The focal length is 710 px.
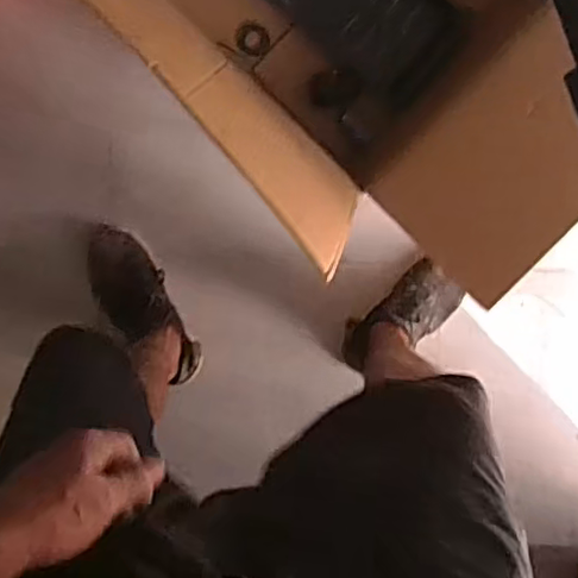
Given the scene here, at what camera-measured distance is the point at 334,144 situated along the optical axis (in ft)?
3.878

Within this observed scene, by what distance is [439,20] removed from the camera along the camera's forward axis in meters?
1.072

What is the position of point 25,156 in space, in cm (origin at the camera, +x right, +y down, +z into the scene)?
(-47.3, -24.4, 127.0)

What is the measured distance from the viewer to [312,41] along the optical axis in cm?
113.1

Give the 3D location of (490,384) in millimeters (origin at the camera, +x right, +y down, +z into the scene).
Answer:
(444, 195, 1642)

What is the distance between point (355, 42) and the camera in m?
1.123

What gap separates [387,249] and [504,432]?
0.592m

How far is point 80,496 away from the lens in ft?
1.595

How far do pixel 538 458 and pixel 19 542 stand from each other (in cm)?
130.2

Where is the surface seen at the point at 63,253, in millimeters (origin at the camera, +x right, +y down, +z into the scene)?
(-423, -75, 1366)

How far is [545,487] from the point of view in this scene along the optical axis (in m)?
1.540

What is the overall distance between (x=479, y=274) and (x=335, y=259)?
227 millimetres

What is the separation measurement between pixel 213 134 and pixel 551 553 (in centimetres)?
116.3

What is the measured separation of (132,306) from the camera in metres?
1.173

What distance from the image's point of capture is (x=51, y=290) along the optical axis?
4.526 feet

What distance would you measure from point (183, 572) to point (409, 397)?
33.7 cm

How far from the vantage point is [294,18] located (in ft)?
3.700
